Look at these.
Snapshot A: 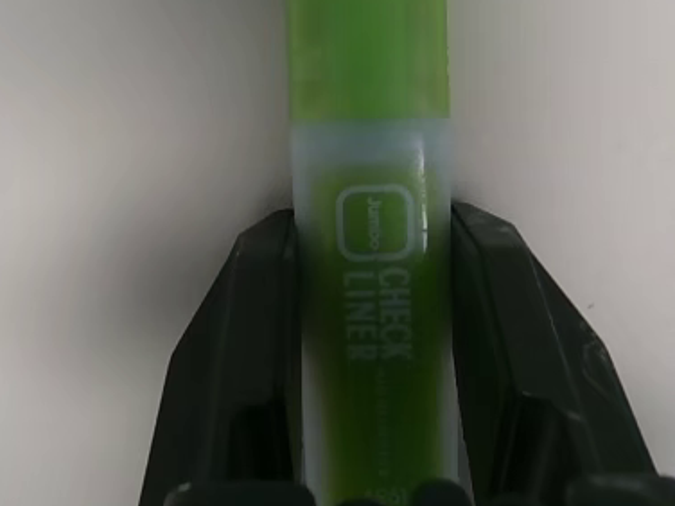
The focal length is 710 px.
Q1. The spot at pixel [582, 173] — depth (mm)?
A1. 120 millimeters

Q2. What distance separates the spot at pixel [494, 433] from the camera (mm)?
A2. 86 millimeters

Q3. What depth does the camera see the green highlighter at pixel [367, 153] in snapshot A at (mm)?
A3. 106 millimeters

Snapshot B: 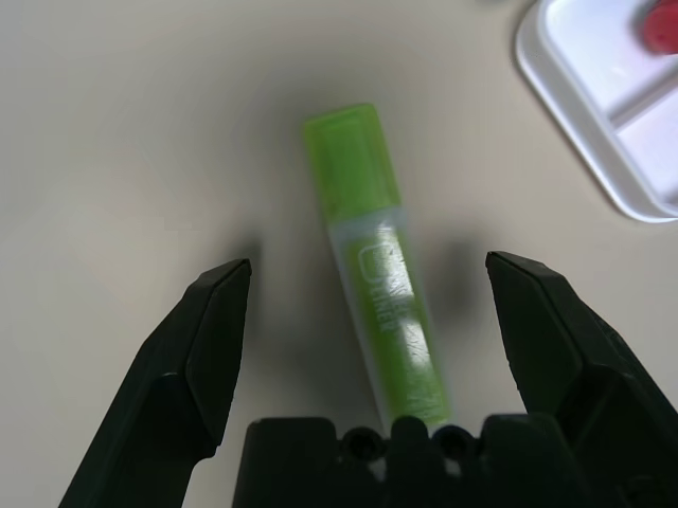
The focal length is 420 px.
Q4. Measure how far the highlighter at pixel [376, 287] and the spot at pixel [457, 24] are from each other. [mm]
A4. 89 millimeters

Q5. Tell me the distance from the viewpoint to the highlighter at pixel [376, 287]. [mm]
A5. 135 millimeters

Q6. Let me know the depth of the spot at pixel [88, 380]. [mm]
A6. 142 millimeters

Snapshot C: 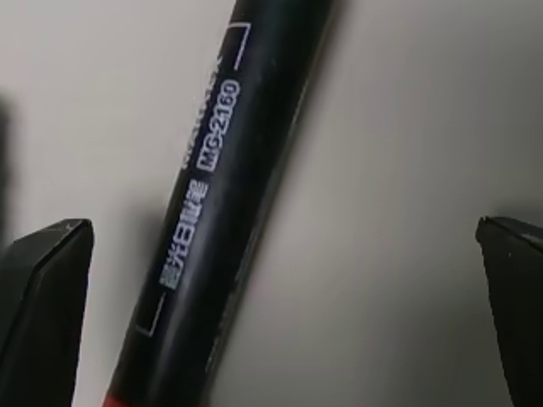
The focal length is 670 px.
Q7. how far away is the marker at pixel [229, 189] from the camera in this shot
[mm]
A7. 124 millimeters

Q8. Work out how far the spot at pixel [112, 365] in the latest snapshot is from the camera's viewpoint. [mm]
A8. 135 millimeters

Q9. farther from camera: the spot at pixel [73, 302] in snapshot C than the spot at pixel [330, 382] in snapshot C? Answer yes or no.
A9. no

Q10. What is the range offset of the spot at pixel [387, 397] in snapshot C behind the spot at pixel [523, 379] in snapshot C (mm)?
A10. 25 millimeters

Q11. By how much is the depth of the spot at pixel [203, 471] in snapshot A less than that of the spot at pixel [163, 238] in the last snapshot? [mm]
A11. 54 millimeters

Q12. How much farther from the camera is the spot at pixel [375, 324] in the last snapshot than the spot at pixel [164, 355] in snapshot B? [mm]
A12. 53 millimeters

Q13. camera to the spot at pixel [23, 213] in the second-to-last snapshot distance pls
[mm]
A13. 139 millimeters

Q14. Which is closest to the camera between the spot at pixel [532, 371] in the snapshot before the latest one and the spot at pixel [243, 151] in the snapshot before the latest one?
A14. the spot at pixel [532, 371] in the snapshot before the latest one

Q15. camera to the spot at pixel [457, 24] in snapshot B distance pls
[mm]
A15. 135 millimeters

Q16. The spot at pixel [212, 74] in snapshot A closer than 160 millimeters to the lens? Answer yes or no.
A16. yes

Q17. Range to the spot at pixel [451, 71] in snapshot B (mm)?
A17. 135 millimeters

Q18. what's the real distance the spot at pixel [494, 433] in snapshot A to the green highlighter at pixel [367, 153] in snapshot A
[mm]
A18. 44 millimeters

